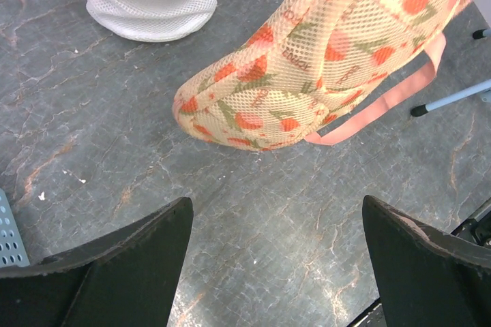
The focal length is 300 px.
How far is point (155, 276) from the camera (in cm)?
10.3
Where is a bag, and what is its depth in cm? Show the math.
Pixel: (147, 20)
Endpoints: (96, 21), (207, 21)
Apparent span = 207 − 96 = 111 px
True span ≈ 15.1 cm
Depth = focal length × true span / apparent span = 300 × 15.1 / 111 = 40.8 cm
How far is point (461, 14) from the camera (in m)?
0.655
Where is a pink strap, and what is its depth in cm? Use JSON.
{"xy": [402, 90], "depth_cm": 56.4}
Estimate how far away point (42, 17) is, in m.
0.409
